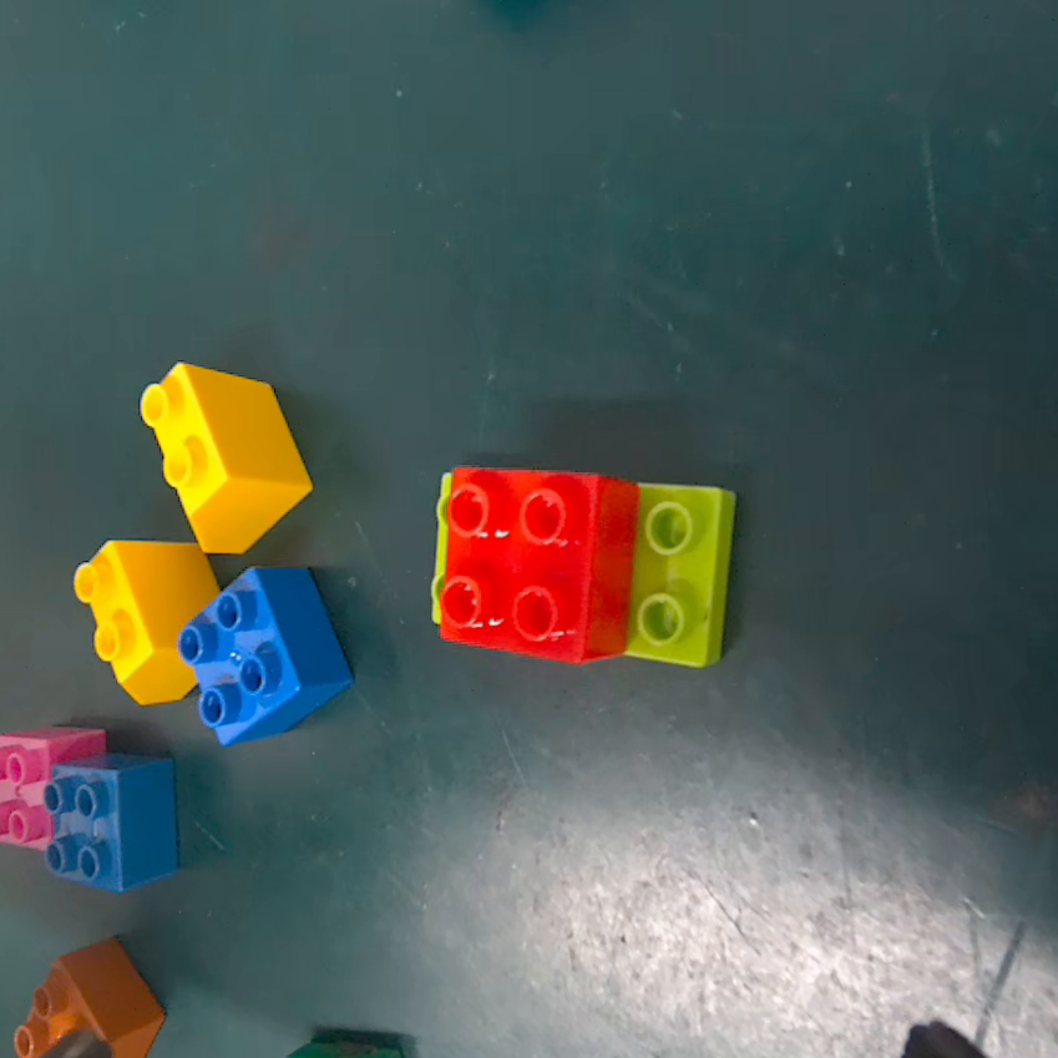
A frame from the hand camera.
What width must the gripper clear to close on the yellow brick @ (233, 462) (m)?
about 0.033 m

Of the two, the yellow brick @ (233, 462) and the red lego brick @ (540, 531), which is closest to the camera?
the red lego brick

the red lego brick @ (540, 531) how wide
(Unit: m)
about 0.038 m

